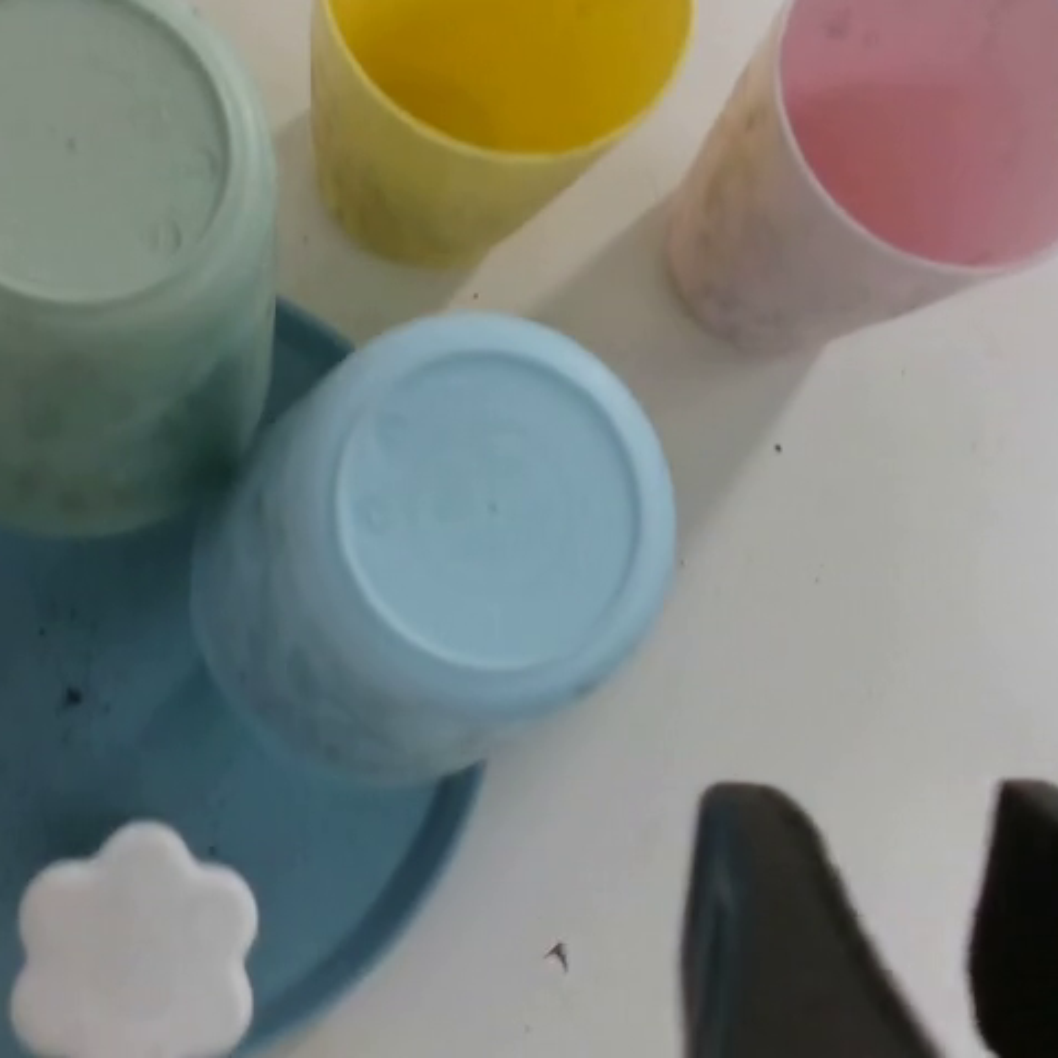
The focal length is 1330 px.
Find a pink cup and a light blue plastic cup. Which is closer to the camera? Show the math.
Pink cup: at (893, 159), depth ≈ 34.1 cm
Light blue plastic cup: at (437, 552), depth ≈ 20.3 cm
Comparison: 20.3 < 34.1
Closer: light blue plastic cup
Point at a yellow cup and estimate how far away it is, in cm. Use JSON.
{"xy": [461, 111], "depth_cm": 35.8}
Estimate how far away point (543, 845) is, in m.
0.337
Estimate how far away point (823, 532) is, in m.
0.372
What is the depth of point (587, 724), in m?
0.346
